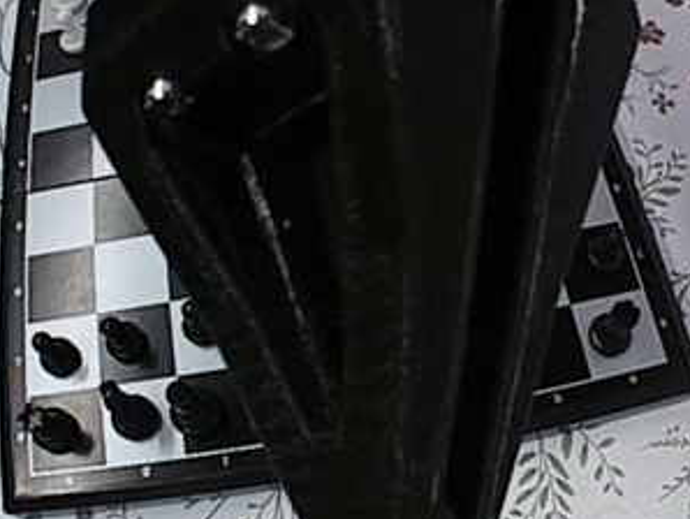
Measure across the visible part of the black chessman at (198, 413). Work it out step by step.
Real span: about 2.4 cm
Opposite edges: (170, 385), (216, 431)
Apparent span = sqrt((216 - 170)^2 + (431 - 385)^2) = 65 px
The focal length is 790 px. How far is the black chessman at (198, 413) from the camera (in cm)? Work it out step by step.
Distance from the camera = focal length * real span / apparent span = 790 * 2.4 / 65 = 29.2 cm
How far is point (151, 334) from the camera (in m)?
0.303
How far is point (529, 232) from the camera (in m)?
0.091
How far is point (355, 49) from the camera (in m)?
0.078
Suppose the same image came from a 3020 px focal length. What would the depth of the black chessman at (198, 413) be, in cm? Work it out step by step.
Distance from the camera = focal length * real span / apparent span = 3020 * 2.4 / 65 = 111.5 cm
